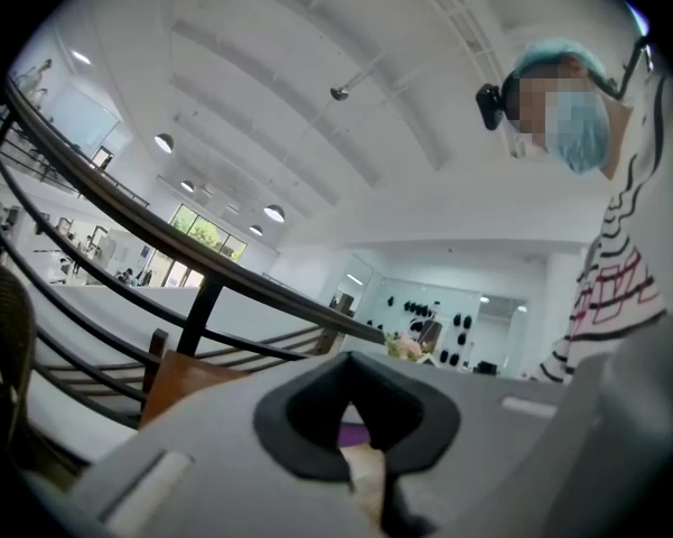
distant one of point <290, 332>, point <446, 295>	Point <446, 295>
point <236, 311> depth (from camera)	2.0 m
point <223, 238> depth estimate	6.0 m
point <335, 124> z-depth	3.1 m
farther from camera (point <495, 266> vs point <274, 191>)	Point <274, 191>
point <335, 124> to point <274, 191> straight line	3.3 m
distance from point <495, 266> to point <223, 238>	9.0 m
